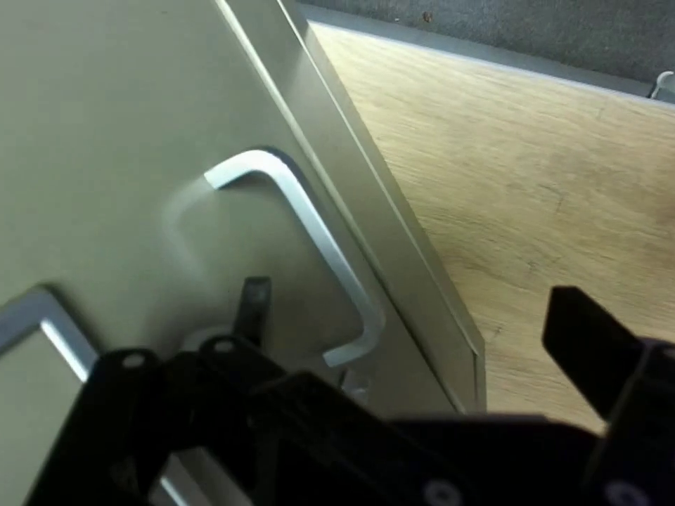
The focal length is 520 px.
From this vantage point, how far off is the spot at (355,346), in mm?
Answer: 214 millimetres
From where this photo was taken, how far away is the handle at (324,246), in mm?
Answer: 204 millimetres
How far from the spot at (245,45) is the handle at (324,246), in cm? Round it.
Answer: 14 centimetres
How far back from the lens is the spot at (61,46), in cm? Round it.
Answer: 16 centimetres
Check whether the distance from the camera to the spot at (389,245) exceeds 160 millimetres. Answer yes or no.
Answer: Yes
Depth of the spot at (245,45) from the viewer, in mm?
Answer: 276 millimetres
